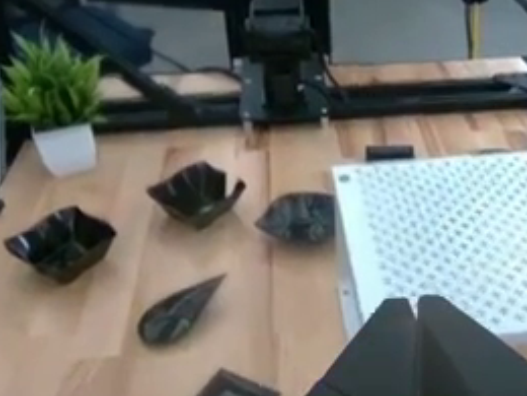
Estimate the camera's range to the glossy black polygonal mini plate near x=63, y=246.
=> 66.0 centimetres
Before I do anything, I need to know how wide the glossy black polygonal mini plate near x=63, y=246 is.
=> 8.2 centimetres
